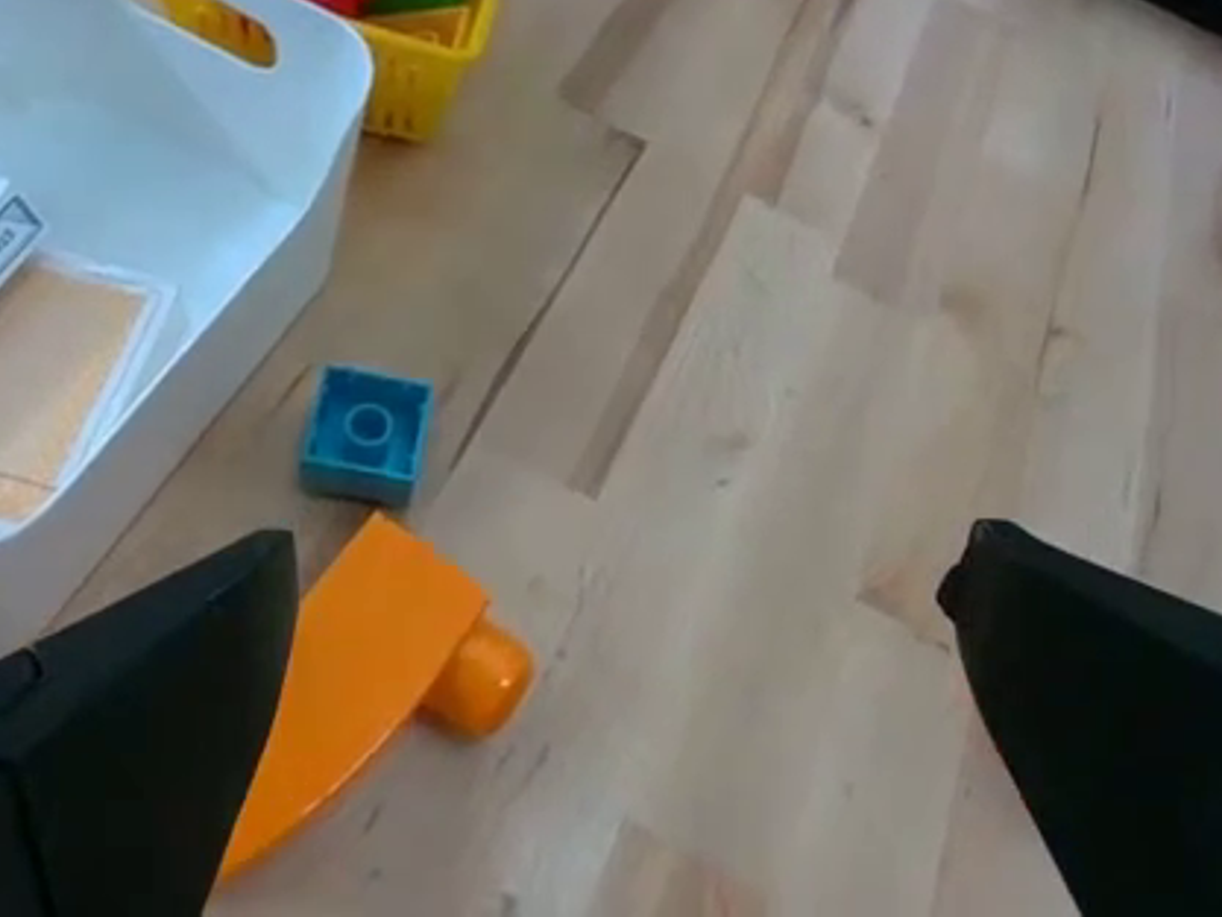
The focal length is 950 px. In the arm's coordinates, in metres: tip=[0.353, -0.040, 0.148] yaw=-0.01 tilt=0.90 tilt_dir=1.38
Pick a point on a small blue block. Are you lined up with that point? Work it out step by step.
Small blue block: at (367, 429)
Spot straight below the gripper: (442, 780)
Offset right in the image ≈ -0.028 m
Offset up in the image ≈ 0.093 m
Image right, in the arm's axes = (cos(yaw), sin(yaw)) = (cos(-0.01), sin(-0.01)) = (1.000, -0.010)
Image up, in the arm's axes = (-sin(yaw), cos(yaw)) = (0.010, 1.000)
Move = offset right · image right + offset up · image up = -0.028 · (1.000, -0.010) + 0.093 · (0.010, 1.000) = (-0.027, 0.093) m
Goal = tip + move = (0.353, -0.040) + (-0.027, 0.093) = (0.326, 0.053) m
Distance to move = √((-0.027)² + 0.093²) = 0.097 m
Lined up (within 0.02 m)? 0.097 ≥ 0.02, so no
